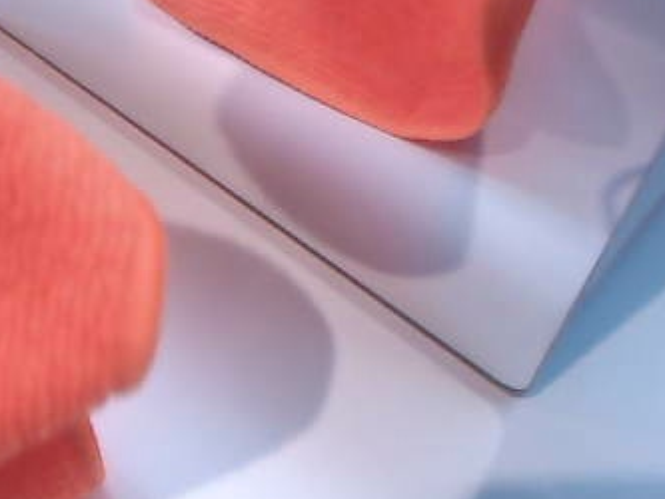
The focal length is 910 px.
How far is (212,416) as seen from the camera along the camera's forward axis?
0.195 metres

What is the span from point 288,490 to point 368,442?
19mm

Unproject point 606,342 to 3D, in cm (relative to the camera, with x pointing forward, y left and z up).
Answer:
(19.4, -5.7, -2.0)

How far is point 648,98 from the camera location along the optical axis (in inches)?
4.63

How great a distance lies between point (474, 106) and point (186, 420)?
98 millimetres

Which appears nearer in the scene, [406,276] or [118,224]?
[118,224]

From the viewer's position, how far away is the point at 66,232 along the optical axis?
12.6cm

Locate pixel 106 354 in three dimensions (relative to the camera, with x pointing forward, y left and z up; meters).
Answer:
(0.130, 0.033, -0.015)

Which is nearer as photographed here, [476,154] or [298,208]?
[476,154]

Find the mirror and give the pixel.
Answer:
(428, 122)

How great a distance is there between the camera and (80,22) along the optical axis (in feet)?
0.682

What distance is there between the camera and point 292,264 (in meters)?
0.207

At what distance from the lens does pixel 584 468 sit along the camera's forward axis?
184 mm

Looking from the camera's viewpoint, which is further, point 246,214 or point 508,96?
point 246,214

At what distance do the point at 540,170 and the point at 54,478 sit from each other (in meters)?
0.099

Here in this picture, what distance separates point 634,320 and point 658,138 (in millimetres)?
81

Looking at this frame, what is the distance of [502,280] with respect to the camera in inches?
6.47

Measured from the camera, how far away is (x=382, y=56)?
0.458 ft
